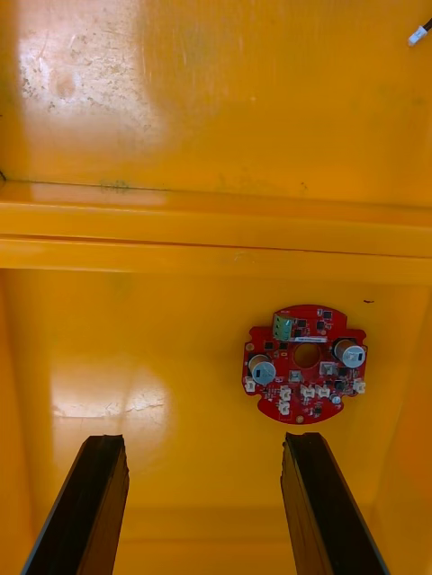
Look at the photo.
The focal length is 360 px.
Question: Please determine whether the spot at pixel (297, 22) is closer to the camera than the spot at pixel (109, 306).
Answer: Yes.

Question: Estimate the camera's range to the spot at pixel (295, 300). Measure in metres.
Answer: 0.249

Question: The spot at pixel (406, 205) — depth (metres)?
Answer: 0.232

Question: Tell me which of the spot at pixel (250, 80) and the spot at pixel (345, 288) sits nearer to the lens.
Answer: spot at pixel (250, 80)

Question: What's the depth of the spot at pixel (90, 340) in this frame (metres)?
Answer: 0.251

